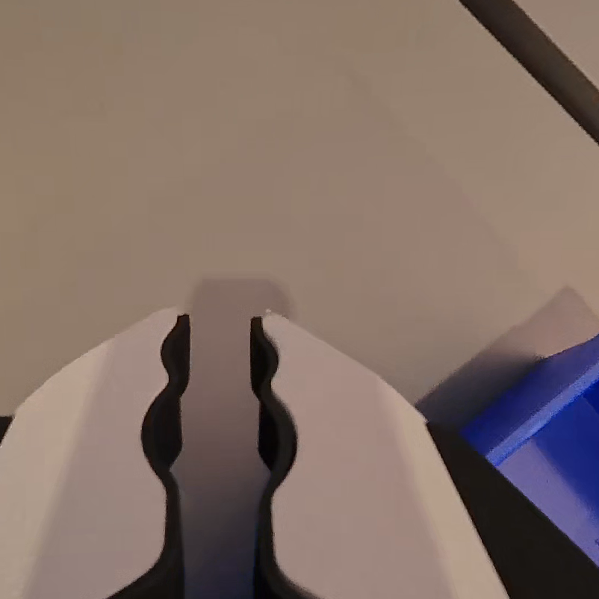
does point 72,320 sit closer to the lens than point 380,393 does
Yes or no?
No

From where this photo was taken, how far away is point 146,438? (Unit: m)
0.086 m

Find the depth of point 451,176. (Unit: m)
0.339 m

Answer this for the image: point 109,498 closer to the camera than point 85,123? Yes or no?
Yes

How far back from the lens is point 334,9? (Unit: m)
0.351 m

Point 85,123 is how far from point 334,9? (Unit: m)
0.148 m

